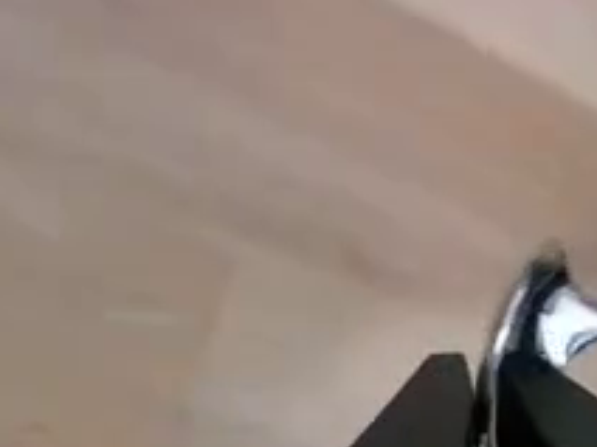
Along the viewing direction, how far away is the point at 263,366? 15.0 cm
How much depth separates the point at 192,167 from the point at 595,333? 3.3 cm
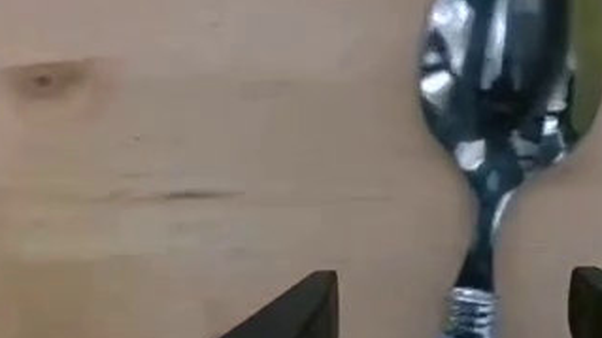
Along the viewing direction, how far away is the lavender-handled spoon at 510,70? 11.3 cm
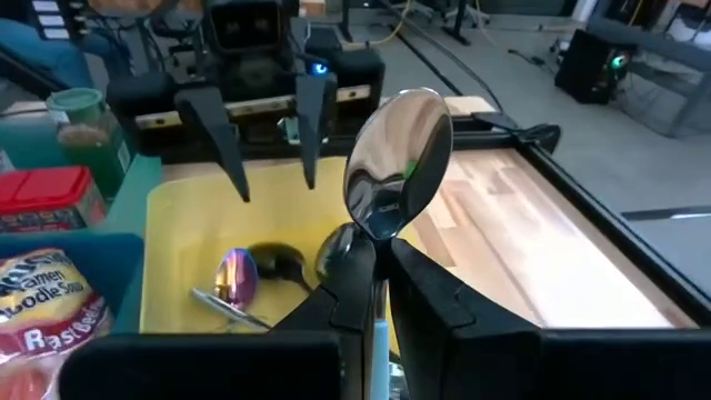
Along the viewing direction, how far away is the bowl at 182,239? 34.0 cm
